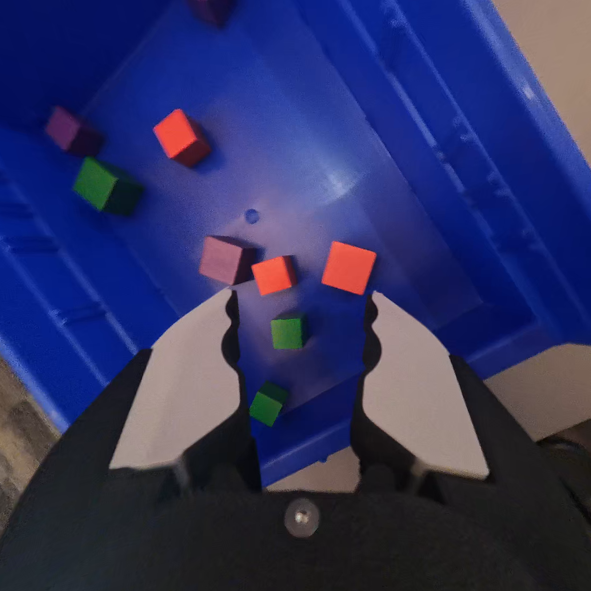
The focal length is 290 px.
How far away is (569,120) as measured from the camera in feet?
0.53

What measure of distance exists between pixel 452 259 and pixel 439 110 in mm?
89

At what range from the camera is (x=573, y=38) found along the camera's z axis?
0.16 meters

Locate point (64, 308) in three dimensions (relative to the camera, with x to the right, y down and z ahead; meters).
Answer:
(-0.124, 0.009, 0.163)

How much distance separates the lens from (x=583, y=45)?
0.16 metres

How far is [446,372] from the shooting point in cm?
8.1

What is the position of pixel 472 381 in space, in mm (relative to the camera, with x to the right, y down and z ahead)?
(49, 25, 78)

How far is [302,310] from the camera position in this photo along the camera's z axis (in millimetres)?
204

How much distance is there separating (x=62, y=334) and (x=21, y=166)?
116mm

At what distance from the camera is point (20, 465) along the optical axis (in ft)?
4.65

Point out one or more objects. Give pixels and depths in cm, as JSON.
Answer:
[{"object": "bigger-looking orange cube", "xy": [349, 267], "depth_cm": 16.7}, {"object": "small orange cube", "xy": [273, 274], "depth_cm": 18.3}, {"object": "purple cube", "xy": [68, 131], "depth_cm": 20.3}, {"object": "small green cube", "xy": [288, 332], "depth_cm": 18.6}, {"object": "blue box", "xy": [427, 124], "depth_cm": 12.7}]

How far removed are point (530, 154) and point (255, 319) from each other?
0.559 ft

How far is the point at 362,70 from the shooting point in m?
0.15

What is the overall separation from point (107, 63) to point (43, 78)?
0.04 m

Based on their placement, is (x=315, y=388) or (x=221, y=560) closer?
(x=221, y=560)

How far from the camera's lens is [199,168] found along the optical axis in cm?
20.7

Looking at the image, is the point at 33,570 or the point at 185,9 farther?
the point at 185,9
